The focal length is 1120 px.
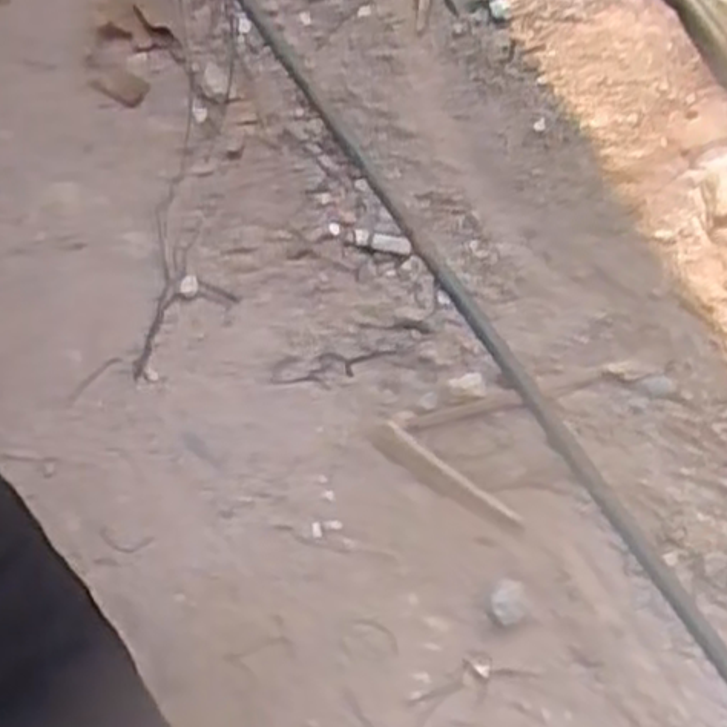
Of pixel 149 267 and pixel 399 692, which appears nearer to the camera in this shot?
pixel 399 692

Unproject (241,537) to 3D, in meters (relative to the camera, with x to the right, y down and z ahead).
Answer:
(-0.058, 0.082, 0.527)

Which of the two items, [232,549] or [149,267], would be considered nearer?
[232,549]

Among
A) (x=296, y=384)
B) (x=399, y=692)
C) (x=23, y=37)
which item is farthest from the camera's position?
(x=23, y=37)

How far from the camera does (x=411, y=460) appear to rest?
1.767 ft

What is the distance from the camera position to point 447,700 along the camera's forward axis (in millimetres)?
499

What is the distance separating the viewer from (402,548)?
524 millimetres

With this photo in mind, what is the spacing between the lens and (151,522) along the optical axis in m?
0.527

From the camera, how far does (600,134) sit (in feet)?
1.810

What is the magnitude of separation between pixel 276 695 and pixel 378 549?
0.263ft

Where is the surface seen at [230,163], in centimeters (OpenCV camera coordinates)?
(-7.0, -10.5, 58.3)

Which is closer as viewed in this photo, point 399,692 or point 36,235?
point 399,692

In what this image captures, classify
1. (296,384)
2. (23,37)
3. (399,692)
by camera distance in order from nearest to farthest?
(399,692), (296,384), (23,37)

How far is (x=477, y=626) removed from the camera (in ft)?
1.664

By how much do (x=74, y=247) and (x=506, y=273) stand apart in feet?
0.736

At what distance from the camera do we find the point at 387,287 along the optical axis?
1.857ft

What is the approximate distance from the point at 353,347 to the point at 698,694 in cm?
22.3

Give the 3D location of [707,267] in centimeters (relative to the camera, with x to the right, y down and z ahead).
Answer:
(16.0, -4.5, 52.8)

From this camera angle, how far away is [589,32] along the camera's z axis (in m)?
0.562

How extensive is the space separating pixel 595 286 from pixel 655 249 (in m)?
0.033

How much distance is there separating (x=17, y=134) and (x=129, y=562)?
0.804 ft

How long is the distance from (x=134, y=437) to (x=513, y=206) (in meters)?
0.220

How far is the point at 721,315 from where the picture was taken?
52.4cm
